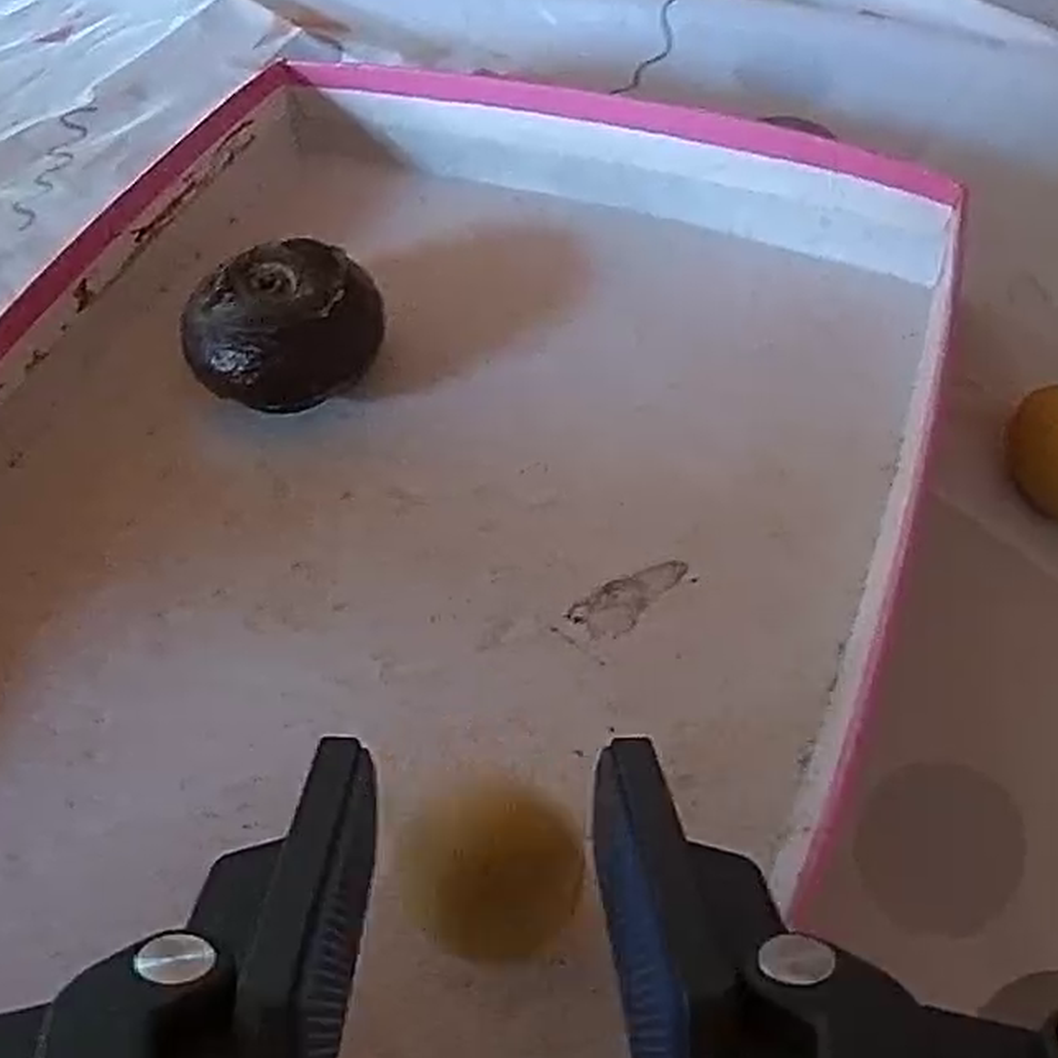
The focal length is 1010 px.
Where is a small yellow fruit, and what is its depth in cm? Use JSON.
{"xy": [490, 868], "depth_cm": 13.6}
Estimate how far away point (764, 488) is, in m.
0.19
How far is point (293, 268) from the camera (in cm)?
21.1
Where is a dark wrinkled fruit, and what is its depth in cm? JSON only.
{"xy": [285, 326], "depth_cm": 20.1}
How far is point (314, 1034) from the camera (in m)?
0.07
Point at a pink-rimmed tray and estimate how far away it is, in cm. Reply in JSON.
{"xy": [901, 503], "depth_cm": 16.1}
